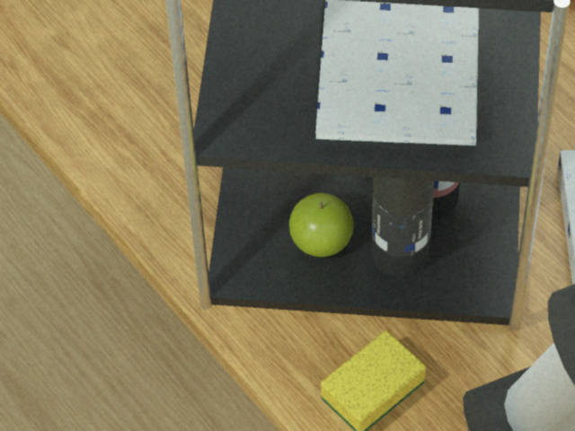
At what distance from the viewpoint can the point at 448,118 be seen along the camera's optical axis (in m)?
1.83

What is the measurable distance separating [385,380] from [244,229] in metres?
0.24

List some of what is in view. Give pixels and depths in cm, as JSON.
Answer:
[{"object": "sponge", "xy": [373, 382], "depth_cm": 195.7}]

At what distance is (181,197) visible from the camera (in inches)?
83.71

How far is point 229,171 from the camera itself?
2125 millimetres

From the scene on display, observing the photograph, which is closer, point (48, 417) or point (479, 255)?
point (479, 255)

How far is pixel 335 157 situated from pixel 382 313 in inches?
10.44

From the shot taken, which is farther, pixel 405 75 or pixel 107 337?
pixel 107 337

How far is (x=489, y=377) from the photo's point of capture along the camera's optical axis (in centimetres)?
199.5

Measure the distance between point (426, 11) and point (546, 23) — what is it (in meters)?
0.38

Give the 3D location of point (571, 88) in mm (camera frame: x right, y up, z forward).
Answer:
(316, 141, 2196)

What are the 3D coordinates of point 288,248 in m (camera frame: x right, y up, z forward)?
(0.001, -0.034, 2.069)

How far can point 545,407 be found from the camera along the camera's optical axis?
1.59 m

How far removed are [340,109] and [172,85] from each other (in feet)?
1.35

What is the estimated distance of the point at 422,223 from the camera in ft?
6.48

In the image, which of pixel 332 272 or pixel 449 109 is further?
pixel 332 272

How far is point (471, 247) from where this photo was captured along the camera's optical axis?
6.773ft

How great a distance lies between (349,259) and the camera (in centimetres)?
206.0
